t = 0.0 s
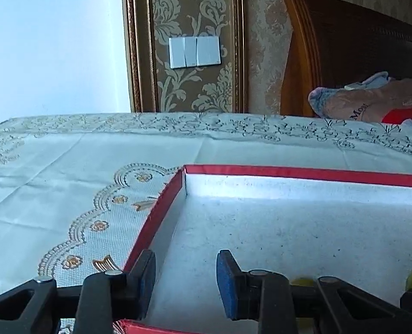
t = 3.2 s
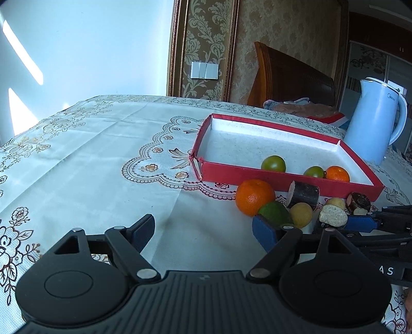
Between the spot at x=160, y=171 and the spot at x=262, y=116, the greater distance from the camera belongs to the spot at x=262, y=116.
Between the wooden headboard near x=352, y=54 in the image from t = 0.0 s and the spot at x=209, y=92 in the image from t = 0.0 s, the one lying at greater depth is the wooden headboard near x=352, y=54 in the image from t = 0.0 s.
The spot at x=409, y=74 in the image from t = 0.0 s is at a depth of 177.6 cm.
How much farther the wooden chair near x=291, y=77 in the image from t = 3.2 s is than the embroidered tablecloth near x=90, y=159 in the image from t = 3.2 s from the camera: 107.1 cm.
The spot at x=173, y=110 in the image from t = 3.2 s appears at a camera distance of 50.4 cm.
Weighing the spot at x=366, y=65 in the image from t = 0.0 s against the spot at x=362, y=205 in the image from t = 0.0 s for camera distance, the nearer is the spot at x=362, y=205 in the image from t = 0.0 s.
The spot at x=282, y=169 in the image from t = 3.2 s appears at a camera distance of 24.8 cm.
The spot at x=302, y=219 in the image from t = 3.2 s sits 17.8 cm from the camera.
